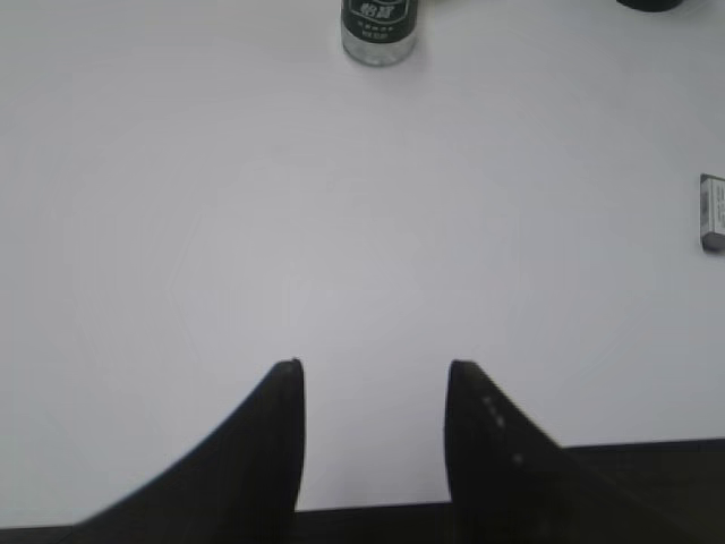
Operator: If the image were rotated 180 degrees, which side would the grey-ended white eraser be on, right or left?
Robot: left
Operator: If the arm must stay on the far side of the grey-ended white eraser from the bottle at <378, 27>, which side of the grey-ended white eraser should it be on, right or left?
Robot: right
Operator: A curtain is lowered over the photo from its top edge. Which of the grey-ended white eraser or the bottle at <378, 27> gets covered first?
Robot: the bottle
